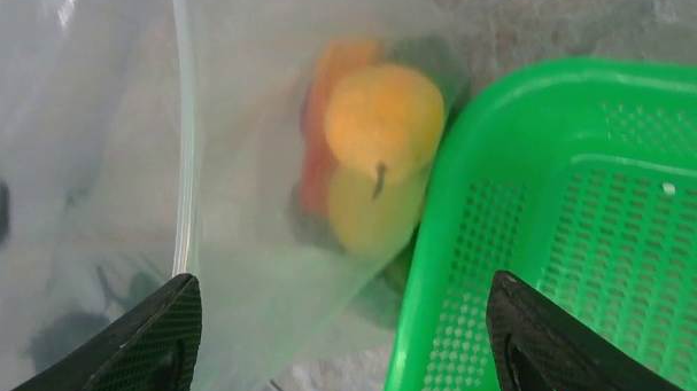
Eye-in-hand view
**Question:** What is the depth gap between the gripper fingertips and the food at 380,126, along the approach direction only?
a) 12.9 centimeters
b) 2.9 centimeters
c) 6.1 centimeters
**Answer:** a

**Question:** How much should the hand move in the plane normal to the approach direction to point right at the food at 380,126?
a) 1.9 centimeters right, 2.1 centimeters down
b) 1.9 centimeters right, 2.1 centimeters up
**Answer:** a

